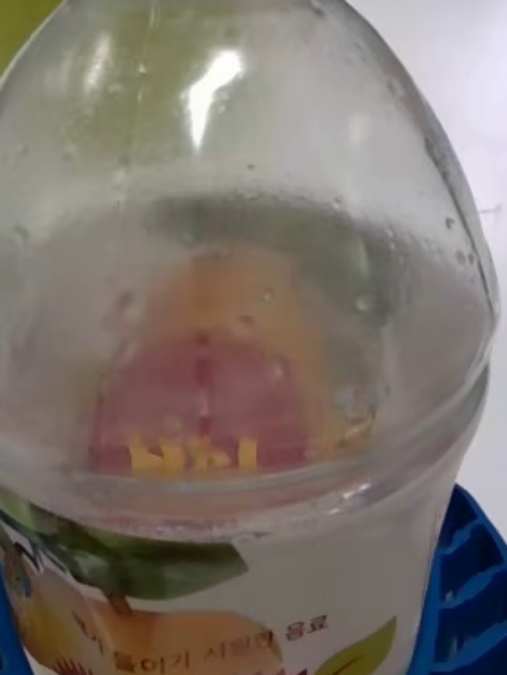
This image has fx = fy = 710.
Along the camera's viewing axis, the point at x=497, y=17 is 599 mm out.
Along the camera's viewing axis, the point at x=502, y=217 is 416 mm out.
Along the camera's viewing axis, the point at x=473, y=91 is 508 mm out.
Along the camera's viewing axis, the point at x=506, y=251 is 396 mm out.
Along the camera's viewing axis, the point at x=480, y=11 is 601 mm out.
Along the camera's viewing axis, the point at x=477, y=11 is 600 mm out.
